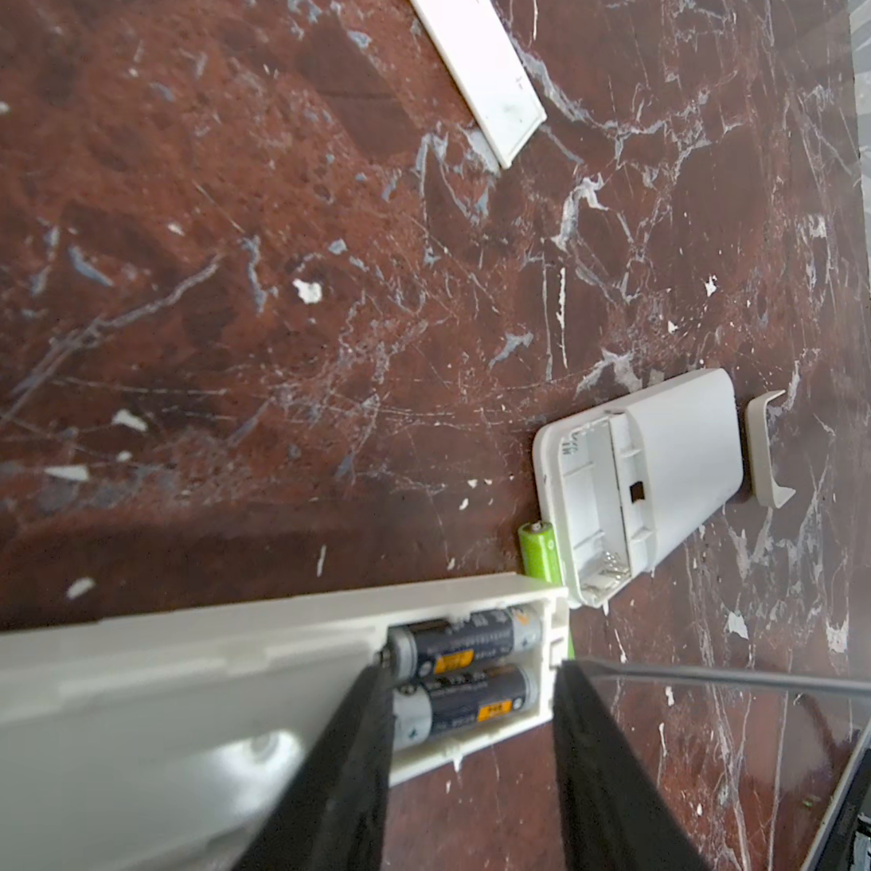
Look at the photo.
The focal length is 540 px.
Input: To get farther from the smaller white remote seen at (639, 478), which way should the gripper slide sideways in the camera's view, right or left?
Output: Left
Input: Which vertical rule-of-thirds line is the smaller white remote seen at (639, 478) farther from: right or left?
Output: Left
